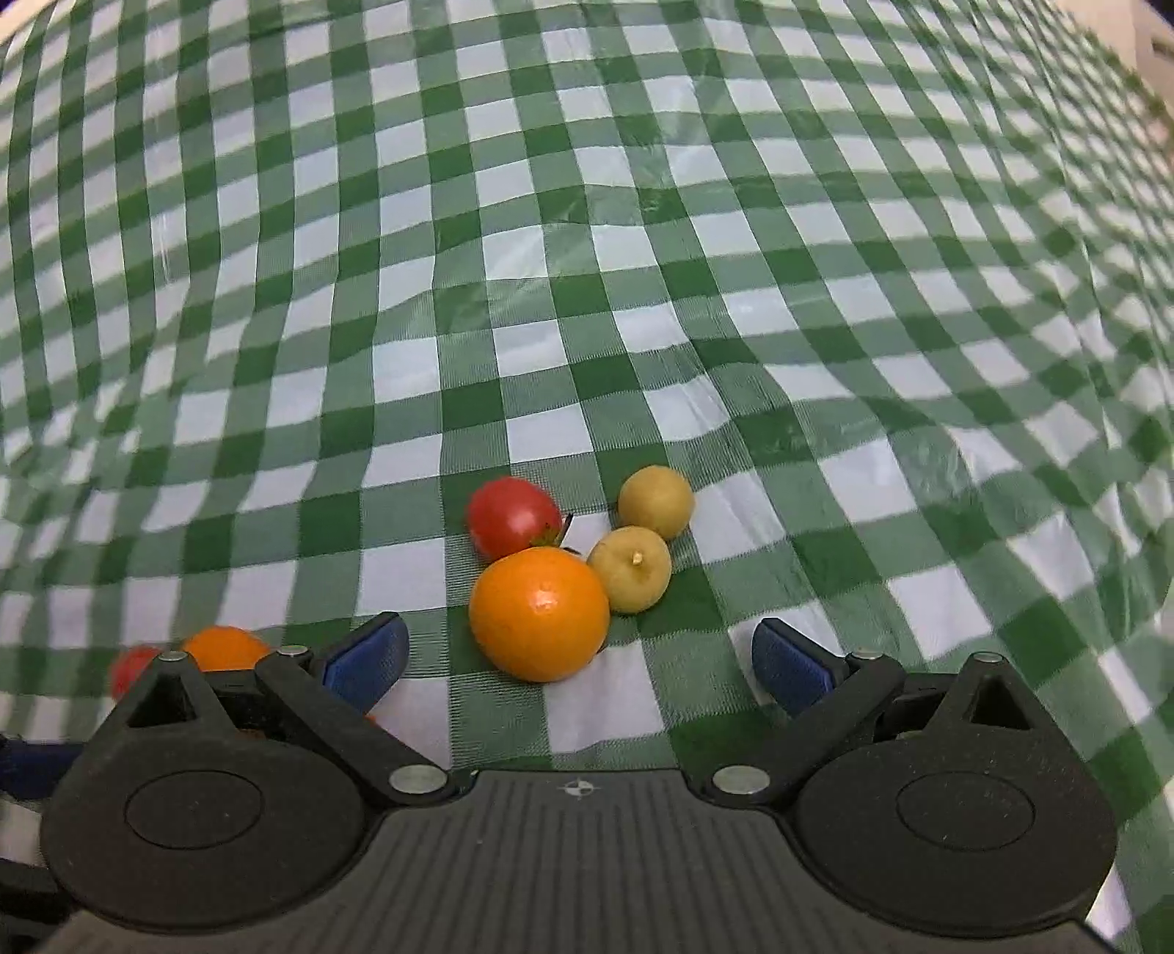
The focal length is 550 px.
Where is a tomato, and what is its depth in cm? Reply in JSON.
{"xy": [511, 519], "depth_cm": 17.8}
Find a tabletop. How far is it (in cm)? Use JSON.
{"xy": [587, 220], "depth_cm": 28.3}
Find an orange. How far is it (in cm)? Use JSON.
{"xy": [538, 612], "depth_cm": 14.1}
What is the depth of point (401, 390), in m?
0.252
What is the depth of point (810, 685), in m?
0.099
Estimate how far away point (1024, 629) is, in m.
0.135
